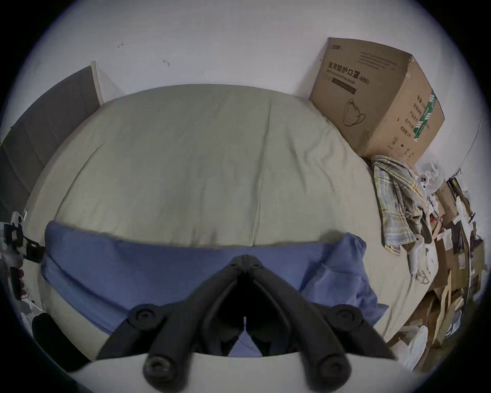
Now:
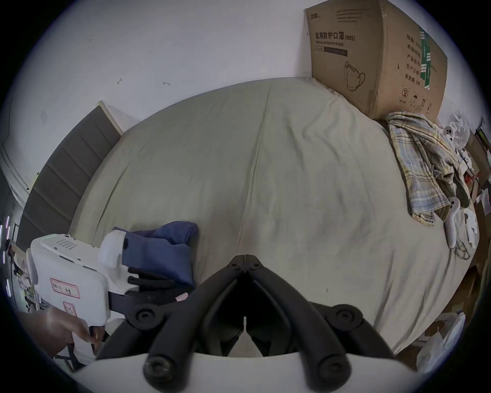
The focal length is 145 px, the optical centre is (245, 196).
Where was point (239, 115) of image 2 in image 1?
[242, 120]
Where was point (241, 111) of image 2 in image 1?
[243, 116]
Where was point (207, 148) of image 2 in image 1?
[207, 147]
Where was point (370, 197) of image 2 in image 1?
[355, 227]
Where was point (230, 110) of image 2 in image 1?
[231, 111]
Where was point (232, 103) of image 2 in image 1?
[233, 105]
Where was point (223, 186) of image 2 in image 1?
[227, 195]
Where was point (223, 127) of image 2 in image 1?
[224, 128]
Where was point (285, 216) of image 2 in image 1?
[290, 236]
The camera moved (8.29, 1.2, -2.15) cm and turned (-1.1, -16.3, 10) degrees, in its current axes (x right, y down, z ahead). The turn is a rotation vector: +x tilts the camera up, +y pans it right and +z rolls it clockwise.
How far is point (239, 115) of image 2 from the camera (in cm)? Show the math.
In image 1: (242, 120)
Lens distortion: too large to triangulate
Estimated depth ~ 42.7 cm
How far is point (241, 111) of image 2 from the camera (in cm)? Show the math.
In image 1: (243, 116)
Lens distortion: too large to triangulate
Estimated depth ~ 44.4 cm
